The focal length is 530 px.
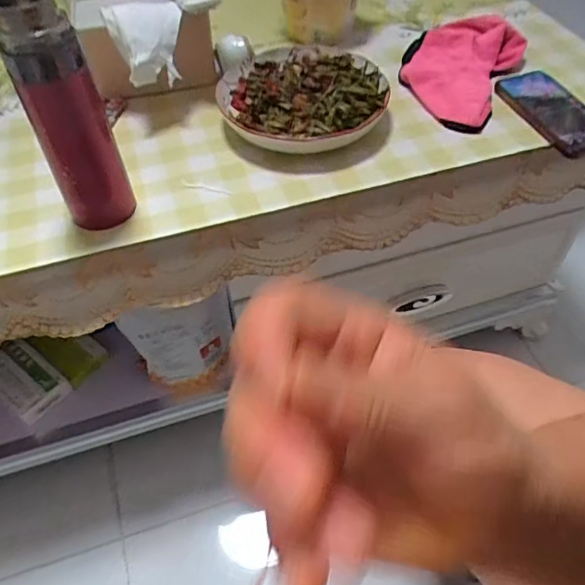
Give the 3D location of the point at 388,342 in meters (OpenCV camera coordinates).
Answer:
(0.033, 0.017, 0.179)

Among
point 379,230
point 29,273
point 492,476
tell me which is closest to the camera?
point 492,476

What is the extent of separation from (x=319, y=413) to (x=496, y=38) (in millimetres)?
901

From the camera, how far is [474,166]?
643 mm

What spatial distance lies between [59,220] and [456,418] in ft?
1.64

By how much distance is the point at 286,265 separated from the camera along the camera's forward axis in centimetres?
64.0

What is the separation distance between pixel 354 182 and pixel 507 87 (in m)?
0.31

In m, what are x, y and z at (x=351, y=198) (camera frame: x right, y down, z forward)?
(0.068, -0.108, 0.606)

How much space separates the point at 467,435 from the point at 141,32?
615 mm

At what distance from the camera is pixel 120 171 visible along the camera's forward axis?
0.54m

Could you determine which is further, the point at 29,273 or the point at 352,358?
the point at 29,273

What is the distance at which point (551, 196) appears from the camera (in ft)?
2.41

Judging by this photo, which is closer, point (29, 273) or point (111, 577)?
point (29, 273)

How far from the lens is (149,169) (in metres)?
0.62

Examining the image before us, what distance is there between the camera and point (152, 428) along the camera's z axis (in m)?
0.88

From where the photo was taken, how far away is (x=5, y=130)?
0.69m

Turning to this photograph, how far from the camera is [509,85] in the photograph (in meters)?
0.75

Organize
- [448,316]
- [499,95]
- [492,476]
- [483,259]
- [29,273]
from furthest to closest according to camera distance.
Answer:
[448,316] > [483,259] > [499,95] > [29,273] > [492,476]

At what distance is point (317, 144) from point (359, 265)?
20.9 centimetres

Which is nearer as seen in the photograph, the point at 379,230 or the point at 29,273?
the point at 29,273

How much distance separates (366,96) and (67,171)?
355 millimetres

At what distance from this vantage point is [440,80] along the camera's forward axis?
2.490 ft

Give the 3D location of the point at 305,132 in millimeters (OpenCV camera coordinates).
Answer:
(15, -185, 609)
